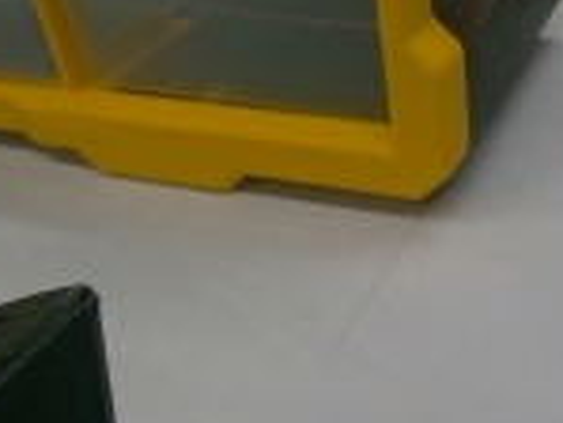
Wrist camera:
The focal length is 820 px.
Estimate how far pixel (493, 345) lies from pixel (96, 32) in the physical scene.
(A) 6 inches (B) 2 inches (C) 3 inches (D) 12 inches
(A)
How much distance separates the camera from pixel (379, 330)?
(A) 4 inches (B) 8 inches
(B)
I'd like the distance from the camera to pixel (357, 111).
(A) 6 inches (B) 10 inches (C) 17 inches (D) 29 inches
(B)
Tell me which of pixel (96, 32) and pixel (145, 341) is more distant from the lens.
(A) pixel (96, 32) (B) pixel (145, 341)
(A)
